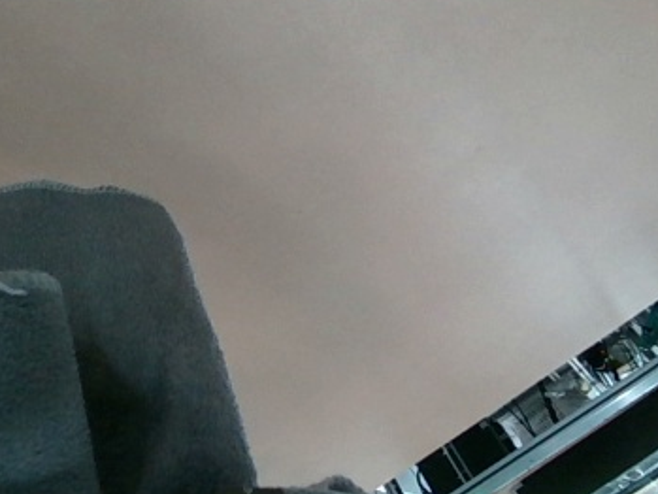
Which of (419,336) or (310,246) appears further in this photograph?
(419,336)

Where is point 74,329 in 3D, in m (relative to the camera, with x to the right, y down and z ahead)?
(-0.066, 0.021, 0.186)

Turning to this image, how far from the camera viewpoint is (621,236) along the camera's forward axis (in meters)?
1.09

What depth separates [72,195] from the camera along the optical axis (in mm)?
208

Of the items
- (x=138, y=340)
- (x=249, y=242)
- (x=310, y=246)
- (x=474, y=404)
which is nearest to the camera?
(x=138, y=340)

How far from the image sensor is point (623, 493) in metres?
2.08

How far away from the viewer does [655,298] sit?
1.36 m

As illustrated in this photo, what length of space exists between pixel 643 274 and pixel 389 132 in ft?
2.43

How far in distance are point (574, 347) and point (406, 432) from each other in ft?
1.14

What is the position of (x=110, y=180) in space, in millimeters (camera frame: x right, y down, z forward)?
(-174, -53, 575)

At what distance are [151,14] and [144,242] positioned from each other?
1.093ft

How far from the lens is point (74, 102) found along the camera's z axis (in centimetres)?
51.5

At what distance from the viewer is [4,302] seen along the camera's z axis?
16.3 centimetres

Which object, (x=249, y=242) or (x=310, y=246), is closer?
(x=249, y=242)

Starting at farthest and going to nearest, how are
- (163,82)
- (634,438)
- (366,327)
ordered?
(634,438) → (366,327) → (163,82)

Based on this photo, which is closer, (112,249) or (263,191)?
(112,249)

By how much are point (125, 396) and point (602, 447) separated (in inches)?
78.27

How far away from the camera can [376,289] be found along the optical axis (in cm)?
88.1

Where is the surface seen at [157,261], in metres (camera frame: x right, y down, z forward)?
(-0.049, 0.004, 0.206)

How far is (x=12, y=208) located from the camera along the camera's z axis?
0.20m

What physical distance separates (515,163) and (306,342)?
1.056ft

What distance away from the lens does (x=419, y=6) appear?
0.60m

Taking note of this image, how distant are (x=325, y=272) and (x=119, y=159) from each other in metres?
0.30
